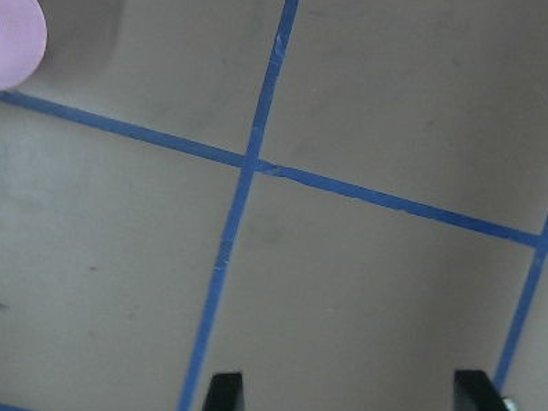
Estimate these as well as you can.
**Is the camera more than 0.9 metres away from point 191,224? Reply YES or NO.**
NO

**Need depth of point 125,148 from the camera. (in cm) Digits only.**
48.4

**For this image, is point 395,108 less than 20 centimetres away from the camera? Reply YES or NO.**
NO

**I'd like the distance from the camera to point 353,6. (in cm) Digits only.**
46.5

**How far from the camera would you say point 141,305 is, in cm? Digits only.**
50.7

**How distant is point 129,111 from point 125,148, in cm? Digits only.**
2.8

